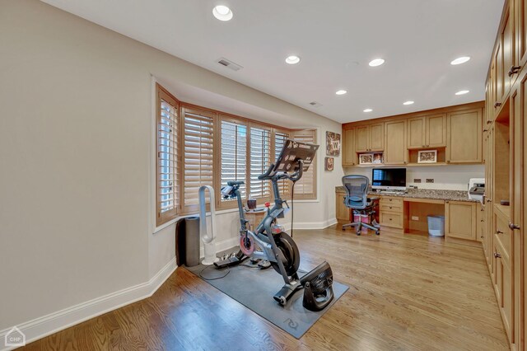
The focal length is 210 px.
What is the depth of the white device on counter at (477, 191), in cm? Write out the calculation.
Edges: (476, 177), (476, 201)
Real span ~ 39.4 cm
Span in the image = 201 - 177 = 24 px
Depth = focal length * real span / span in the image = 210 * 39.4 / 24 = 344.8 cm
